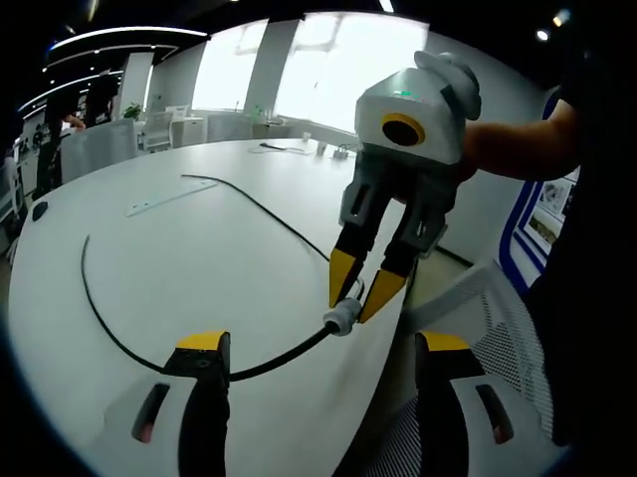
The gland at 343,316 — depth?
Around 5.8 inches.
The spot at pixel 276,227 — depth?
Around 17.9 inches.
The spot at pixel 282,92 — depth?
Around 103.0 inches.
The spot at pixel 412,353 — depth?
Around 10.7 inches.
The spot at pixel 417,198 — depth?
Around 5.8 inches.
